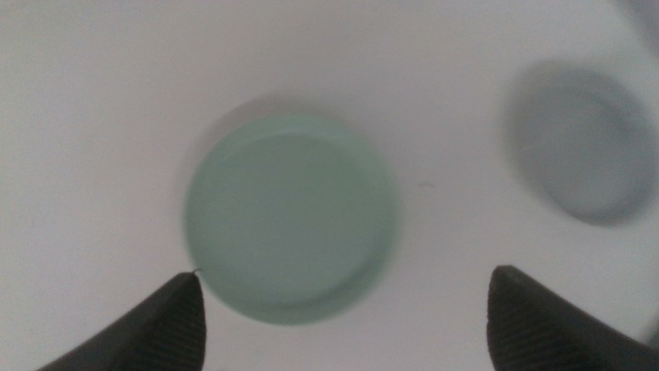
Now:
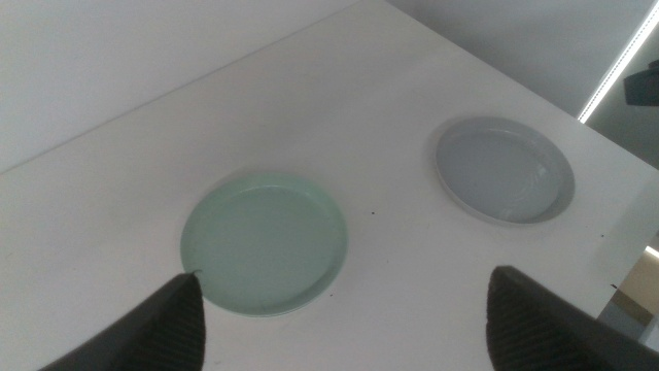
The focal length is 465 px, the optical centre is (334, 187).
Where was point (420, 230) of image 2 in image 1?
[477, 214]
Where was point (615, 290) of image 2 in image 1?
out of view
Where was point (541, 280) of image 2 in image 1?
[599, 293]
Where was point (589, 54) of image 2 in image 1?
out of view
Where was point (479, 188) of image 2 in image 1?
[550, 164]
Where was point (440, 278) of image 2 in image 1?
hidden
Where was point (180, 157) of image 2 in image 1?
[177, 63]
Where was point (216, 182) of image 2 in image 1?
[227, 111]
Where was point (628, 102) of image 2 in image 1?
out of view
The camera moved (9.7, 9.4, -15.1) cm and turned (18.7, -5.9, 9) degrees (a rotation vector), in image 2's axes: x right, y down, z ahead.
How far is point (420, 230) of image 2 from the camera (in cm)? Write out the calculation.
Match in image 1: (477, 214)
Lens distortion: small
With the camera's turn undone = (477, 214) rotated by (-18.7, 5.9, -9) degrees = (559, 349)
Parallax in x = 559 - 420 = 139 px
Pixels from centre = 559 - 334 = 225 px
Depth = (focal length · move right - pixels from centre · move ahead) / parallax = (465 · 9.7 - 225 · (-15.1)) / 139 = (4510.5 - (-3397.5)) / 139 = 7908 / 139 = 56.9 cm
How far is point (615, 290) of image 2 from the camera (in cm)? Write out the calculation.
Match in image 1: out of view, so can't triangulate
Estimated depth ≈ 54.0 cm
